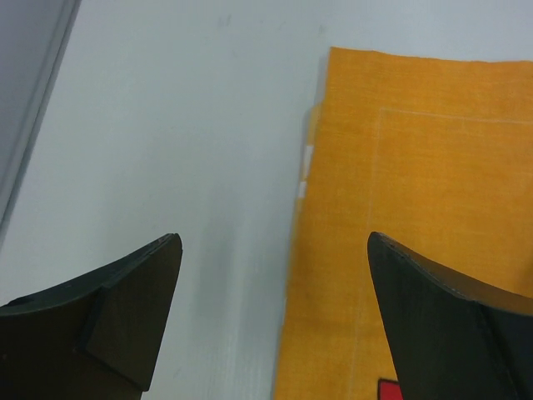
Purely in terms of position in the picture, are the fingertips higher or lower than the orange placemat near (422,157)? lower
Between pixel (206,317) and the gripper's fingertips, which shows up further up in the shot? the gripper's fingertips
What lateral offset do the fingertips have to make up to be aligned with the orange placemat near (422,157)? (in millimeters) right by 109 millimeters
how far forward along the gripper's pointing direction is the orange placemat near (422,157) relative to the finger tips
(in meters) 0.096 meters
